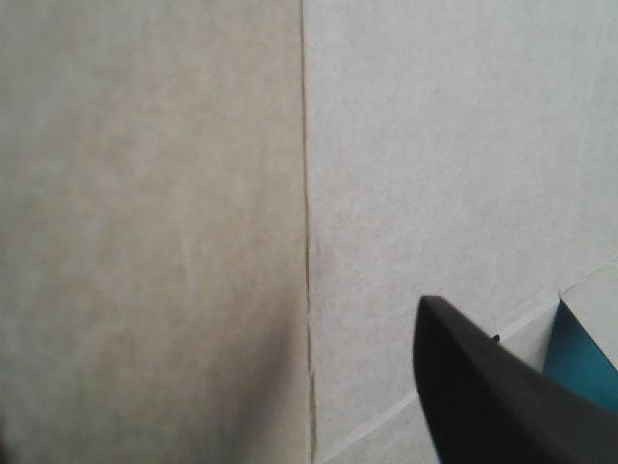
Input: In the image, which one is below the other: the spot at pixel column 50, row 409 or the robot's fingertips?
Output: the spot at pixel column 50, row 409
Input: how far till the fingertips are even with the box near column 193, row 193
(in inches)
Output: 0.7 inches
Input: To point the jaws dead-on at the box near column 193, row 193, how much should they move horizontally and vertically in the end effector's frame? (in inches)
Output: left: 1.2 inches, up: 1.2 inches
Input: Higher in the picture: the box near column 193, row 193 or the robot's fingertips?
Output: the box near column 193, row 193
